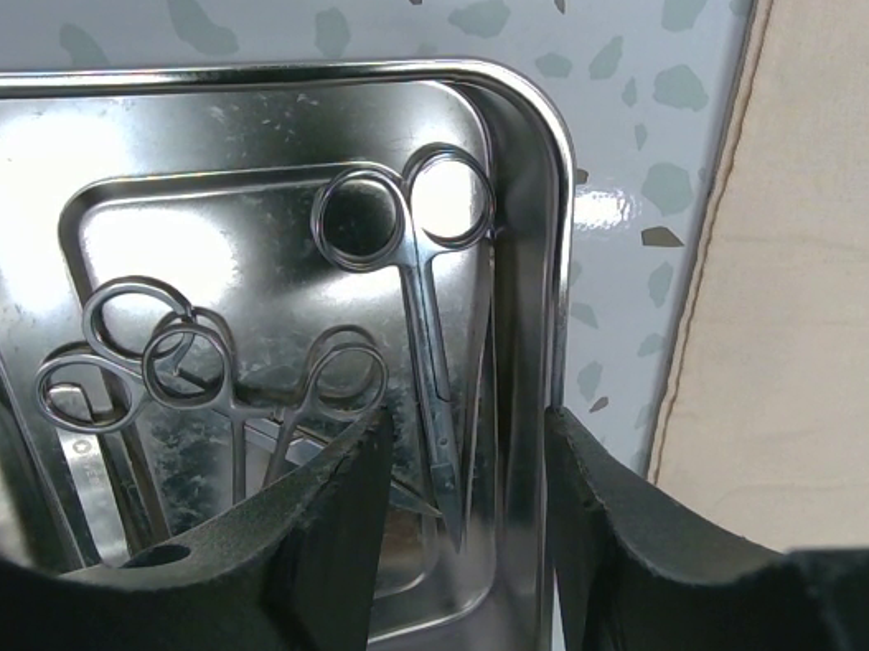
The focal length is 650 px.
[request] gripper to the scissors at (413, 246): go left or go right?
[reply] With the gripper as reference, the scissors at (413, 246) sits to the left.
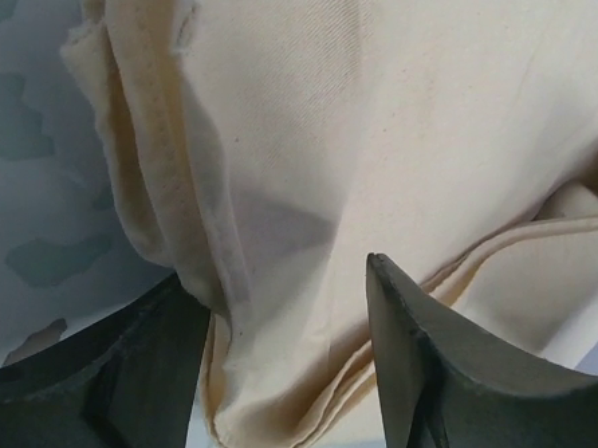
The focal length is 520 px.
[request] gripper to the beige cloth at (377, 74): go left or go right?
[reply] With the gripper as reference, the beige cloth at (377, 74) sits to the right.
